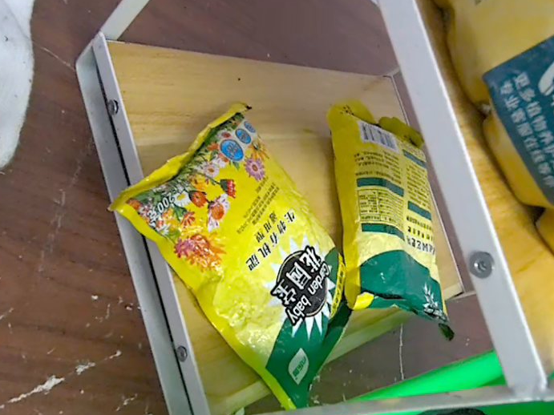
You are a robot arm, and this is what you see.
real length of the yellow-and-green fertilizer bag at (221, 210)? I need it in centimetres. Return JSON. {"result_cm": 13.7}
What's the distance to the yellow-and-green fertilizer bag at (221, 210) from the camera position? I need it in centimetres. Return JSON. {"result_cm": 27.6}
